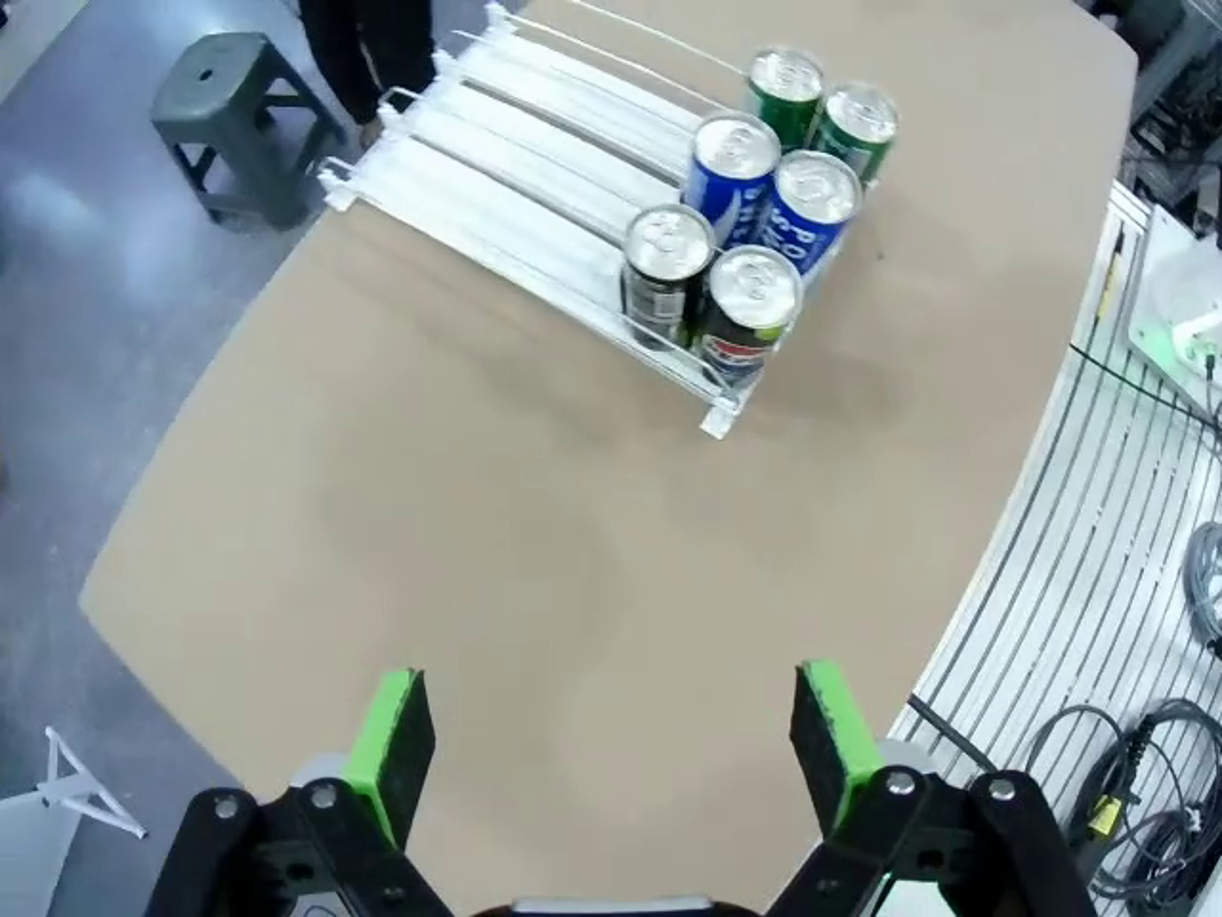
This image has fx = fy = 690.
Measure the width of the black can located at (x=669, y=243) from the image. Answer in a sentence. I'd say 4.7 cm.
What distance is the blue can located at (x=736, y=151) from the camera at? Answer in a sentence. That's 37.2 cm.
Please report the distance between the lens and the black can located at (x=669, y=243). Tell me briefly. Approximately 38.0 cm.
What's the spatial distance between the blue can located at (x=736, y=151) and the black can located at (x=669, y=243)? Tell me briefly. Looks like 7.0 cm.
